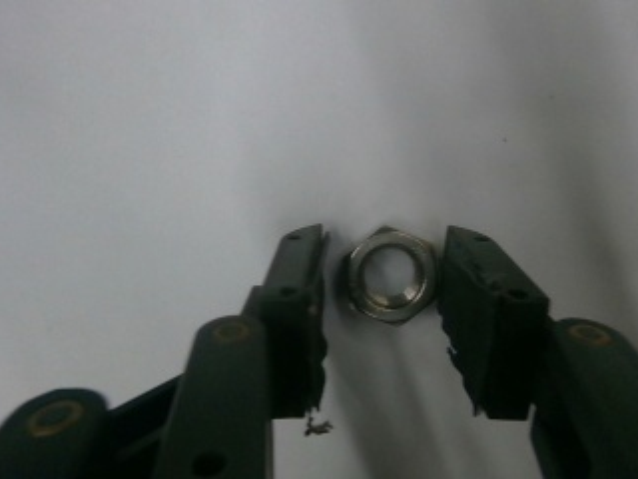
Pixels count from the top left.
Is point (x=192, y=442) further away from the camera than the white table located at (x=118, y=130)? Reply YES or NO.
NO

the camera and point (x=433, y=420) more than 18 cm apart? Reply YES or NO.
NO

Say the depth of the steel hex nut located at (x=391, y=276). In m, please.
0.110 m

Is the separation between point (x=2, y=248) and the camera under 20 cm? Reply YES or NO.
YES

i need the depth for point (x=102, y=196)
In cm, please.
11.5 cm

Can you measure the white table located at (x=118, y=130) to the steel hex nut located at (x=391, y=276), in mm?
80 mm

